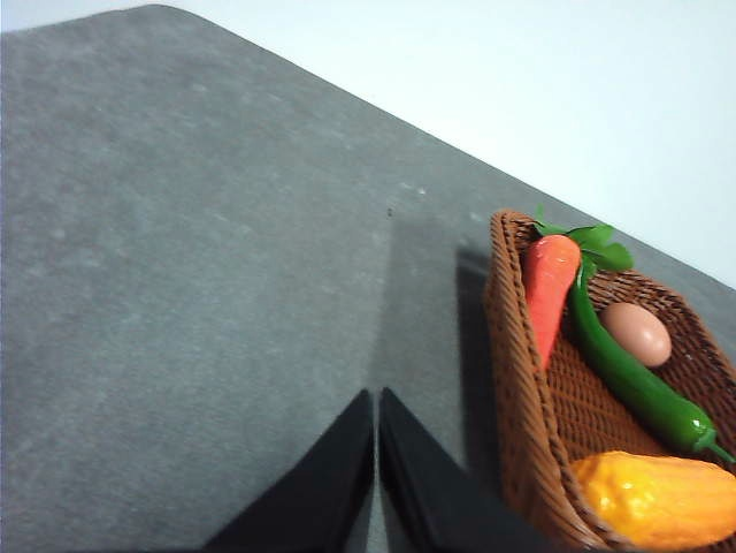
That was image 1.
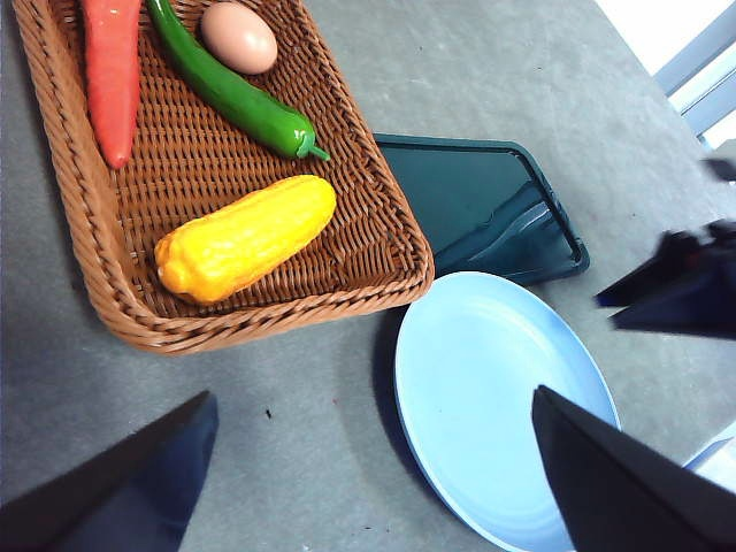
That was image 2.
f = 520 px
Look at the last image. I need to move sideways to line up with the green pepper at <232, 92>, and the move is 4.0 inches to the left.
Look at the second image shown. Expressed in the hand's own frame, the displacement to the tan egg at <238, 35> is 4.0 inches to the left, 4.0 inches up and 12.3 inches forward.
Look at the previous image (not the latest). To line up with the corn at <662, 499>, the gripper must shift right.
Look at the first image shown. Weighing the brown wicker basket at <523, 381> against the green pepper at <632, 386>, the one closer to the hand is the brown wicker basket.
